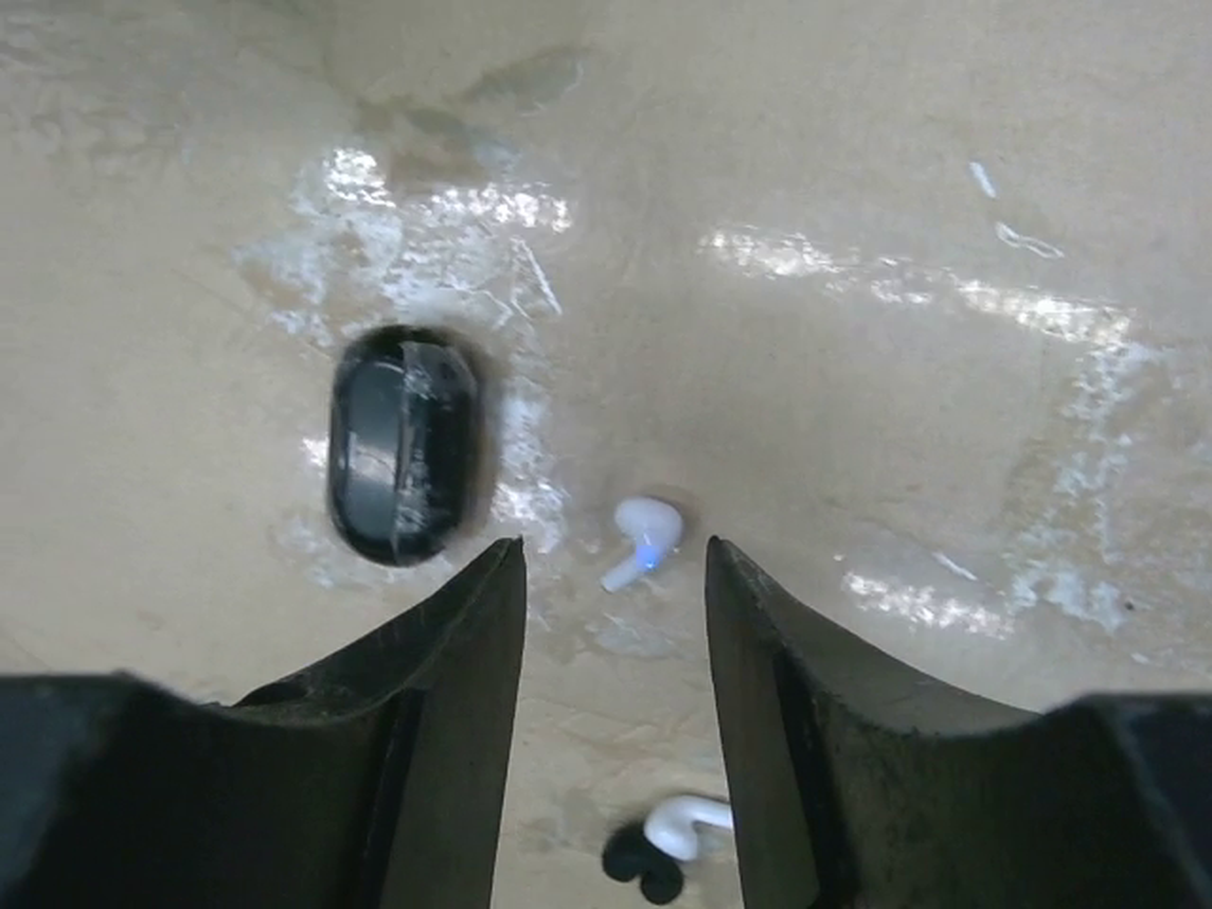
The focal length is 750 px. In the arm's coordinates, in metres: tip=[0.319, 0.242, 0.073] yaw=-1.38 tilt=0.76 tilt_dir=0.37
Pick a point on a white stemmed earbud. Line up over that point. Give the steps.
White stemmed earbud: at (650, 521)
Spot straight below the gripper: (654, 501)
Gap right in the image ≈ -0.001 m
Gap up in the image ≈ -0.005 m
Image right, in the arm's axes = (cos(yaw), sin(yaw)) = (cos(-1.38), sin(-1.38)) = (0.190, -0.982)
Image up, in the arm's axes = (-sin(yaw), cos(yaw)) = (0.982, 0.190)
Move = gap right × image right + gap up × image up = -0.001 × (0.190, -0.982) + (-0.005) × (0.982, 0.190) = (-0.005, 0.000) m
New position = tip + move = (0.319, 0.242) + (-0.005, 0.000) = (0.314, 0.242) m
Length of the move = √((-0.005)² + 0.000²) = 0.005 m
Lined up to begin with (within 0.02 m)? 0.005 < 0.02, so yes
